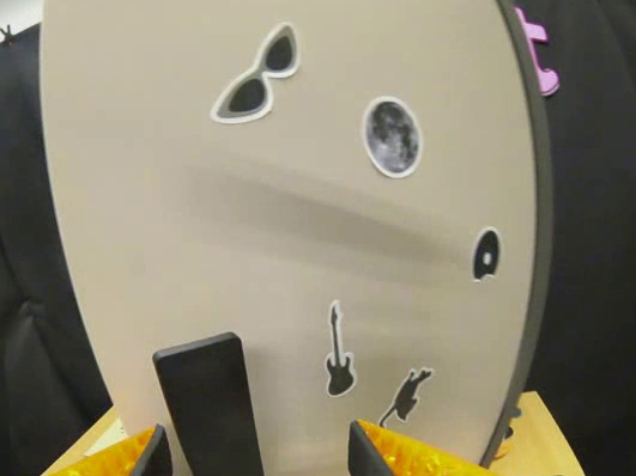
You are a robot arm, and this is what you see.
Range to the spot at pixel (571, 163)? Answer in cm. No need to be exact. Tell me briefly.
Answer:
Approximately 74 cm.
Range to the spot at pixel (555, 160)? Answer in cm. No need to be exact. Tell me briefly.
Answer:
Approximately 74 cm.
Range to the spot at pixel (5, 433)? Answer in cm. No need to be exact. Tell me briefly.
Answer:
Approximately 66 cm.
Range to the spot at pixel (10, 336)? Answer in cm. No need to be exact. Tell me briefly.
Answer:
Approximately 76 cm.
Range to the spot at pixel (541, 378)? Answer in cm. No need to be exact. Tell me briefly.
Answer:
Approximately 82 cm.
